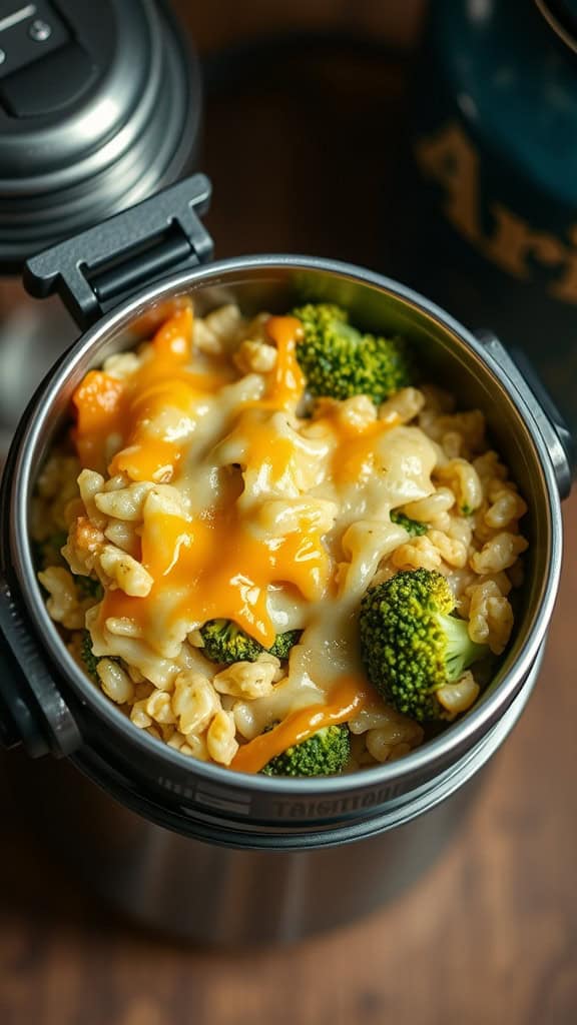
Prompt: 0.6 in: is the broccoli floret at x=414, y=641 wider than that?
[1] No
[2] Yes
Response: [2]

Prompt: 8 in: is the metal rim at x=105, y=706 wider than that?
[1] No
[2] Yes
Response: [1]

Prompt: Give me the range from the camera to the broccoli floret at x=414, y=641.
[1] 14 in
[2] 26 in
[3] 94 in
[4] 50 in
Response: [1]

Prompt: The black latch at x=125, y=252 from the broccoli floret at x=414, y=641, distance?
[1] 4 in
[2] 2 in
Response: [1]

